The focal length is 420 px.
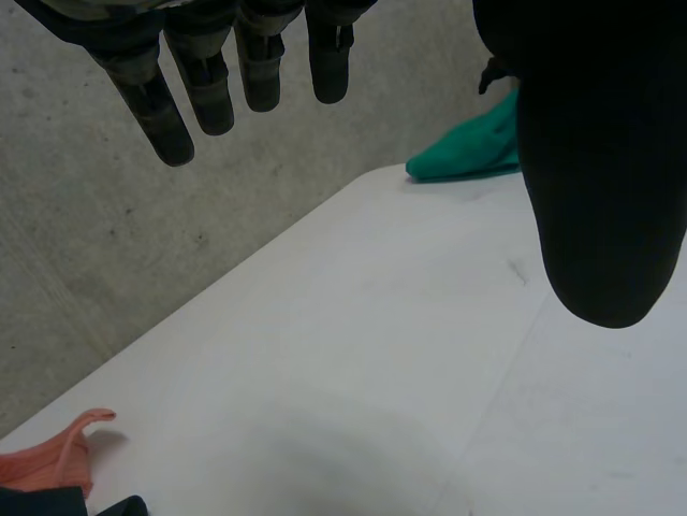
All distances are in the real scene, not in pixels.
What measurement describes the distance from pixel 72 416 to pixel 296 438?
340 millimetres

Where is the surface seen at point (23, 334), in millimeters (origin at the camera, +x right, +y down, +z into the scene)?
(-414, 94, 537)

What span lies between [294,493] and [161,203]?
52.7 centimetres

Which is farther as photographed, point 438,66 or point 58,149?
point 438,66

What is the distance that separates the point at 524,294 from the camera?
1.154 ft

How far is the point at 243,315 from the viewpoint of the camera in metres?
0.541

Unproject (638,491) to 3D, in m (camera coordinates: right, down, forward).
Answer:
(0.133, 0.105, 0.190)

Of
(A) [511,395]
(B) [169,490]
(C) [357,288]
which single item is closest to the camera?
(A) [511,395]

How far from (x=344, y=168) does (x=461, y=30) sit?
71.6 centimetres

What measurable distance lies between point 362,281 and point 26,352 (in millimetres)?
444

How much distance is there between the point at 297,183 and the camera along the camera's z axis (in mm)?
853

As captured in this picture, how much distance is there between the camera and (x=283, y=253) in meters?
0.700

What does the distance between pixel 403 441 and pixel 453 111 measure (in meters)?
1.191

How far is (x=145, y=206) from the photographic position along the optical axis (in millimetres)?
643

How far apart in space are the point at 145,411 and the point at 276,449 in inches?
7.74

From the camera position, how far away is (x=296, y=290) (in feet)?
1.775

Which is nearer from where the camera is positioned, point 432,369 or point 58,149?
point 432,369

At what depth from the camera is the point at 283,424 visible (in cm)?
32.7

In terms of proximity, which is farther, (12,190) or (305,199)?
(305,199)

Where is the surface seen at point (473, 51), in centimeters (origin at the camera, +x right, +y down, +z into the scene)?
(42.0, -68.3, 135.8)

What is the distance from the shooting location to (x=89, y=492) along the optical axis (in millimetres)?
344

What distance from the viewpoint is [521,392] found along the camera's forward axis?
266 mm

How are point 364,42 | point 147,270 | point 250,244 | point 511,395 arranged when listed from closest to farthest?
point 511,395 → point 147,270 → point 250,244 → point 364,42
